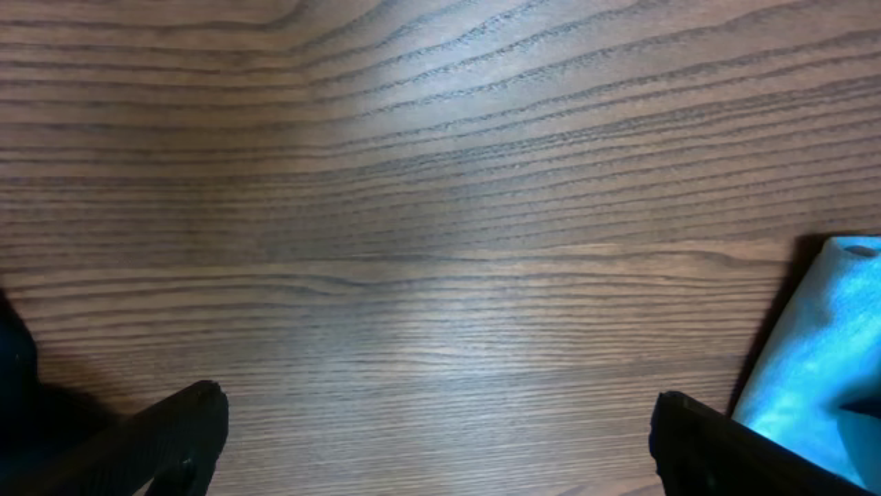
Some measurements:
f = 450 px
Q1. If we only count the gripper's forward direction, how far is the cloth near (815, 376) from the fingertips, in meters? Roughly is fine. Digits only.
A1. 0.13

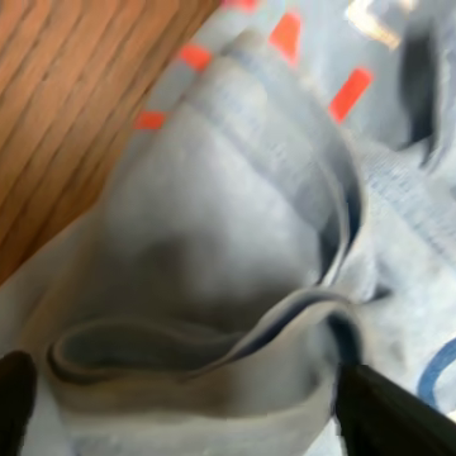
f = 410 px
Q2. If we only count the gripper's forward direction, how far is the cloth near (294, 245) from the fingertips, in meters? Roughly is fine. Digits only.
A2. 0.04

